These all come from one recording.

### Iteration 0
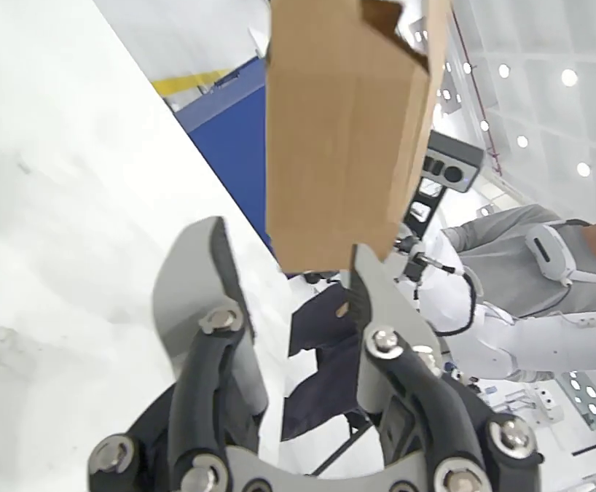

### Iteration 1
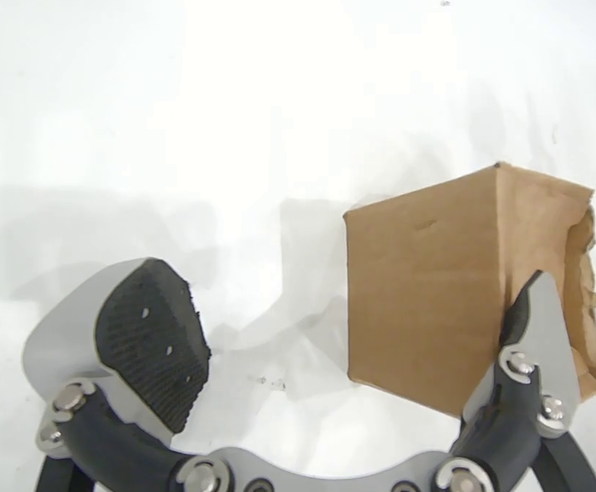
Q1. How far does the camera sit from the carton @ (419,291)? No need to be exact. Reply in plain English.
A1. The camera is separated from the carton @ (419,291) by 5 inches.

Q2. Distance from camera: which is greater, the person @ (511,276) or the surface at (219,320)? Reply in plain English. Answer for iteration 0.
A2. Of the person @ (511,276) and the surface at (219,320), the one sitting further away is the person @ (511,276).

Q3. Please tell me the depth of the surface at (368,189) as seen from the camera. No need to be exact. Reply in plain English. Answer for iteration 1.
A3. Along the camera's viewing axis, the surface at (368,189) is 7 inches out.

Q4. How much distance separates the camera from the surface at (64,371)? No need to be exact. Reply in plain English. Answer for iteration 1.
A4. Relative to the camera, the surface at (64,371) sits at a depth of 3 inches.

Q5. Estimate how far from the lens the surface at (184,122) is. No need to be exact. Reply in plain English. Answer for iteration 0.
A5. The camera sees the surface at (184,122) at a depth of 50 inches.

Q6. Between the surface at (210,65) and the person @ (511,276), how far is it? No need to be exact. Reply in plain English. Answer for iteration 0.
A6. The vector from the person @ (511,276) to the surface at (210,65) has a length of 122 inches.

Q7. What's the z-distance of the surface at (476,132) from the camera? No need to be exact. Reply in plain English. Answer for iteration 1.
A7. The picture puts the surface at (476,132) at a depth of 9 inches.

